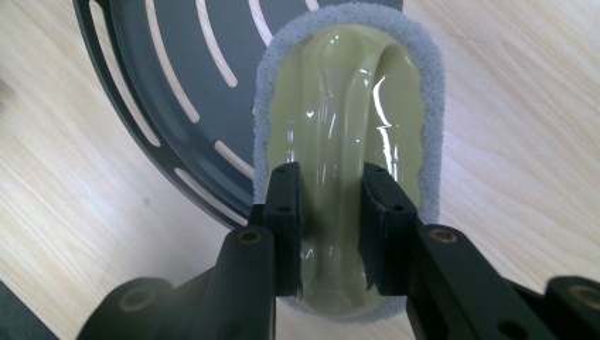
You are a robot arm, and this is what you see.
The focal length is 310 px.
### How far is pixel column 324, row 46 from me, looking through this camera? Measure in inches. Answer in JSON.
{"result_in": 4.0}

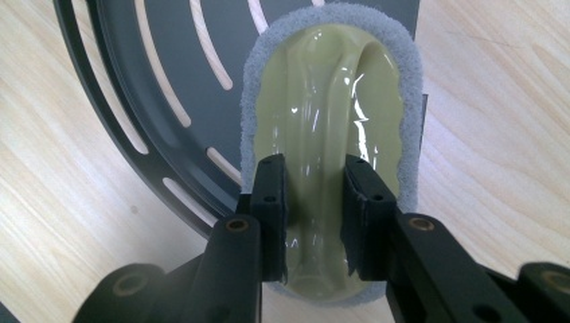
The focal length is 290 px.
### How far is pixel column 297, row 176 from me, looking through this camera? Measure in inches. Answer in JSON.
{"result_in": 4.0}

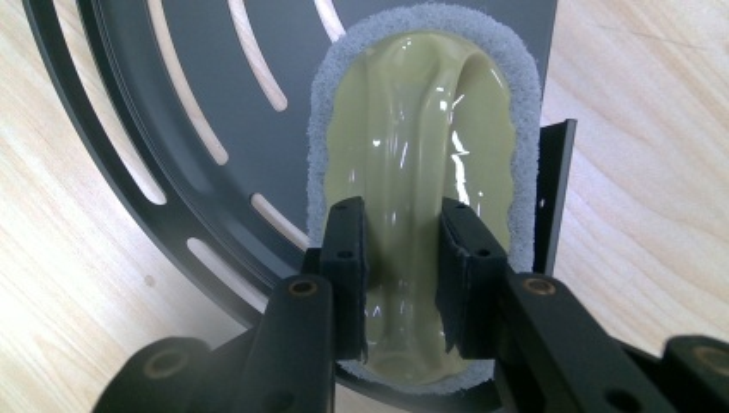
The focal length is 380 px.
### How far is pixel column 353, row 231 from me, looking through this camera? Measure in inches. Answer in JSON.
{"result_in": 3.4}

